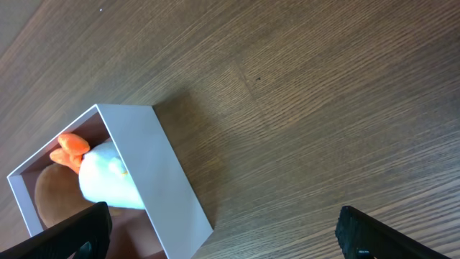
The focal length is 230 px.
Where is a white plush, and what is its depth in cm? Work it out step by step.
Position in the image: (108, 186)
Edges: (91, 149), (116, 206)
Apparent span = sqrt((116 - 91)^2 + (206 - 149)^2) = 62 px
Physical span: about 7.6 cm
Distance = focal length * physical span / apparent span = 230 * 7.6 / 62 = 28.2 cm
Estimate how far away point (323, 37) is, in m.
0.250
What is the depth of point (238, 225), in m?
0.295
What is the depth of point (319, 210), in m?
0.261
